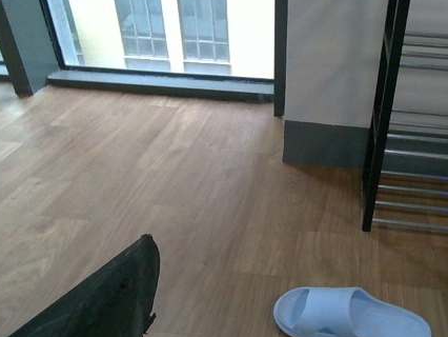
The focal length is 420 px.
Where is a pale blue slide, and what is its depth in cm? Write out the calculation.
Pixel: (333, 318)
Edge pixels: (275, 306), (431, 332)
Span in the image = sqrt((431 - 275)^2 + (332 - 306)^2) = 158 px
Real span: about 22.3 cm
Depth = focal length * real span / span in the image = 420 * 22.3 / 158 = 59.3 cm
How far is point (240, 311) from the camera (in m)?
0.648
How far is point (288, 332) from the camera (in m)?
0.592
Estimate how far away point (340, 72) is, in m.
0.859
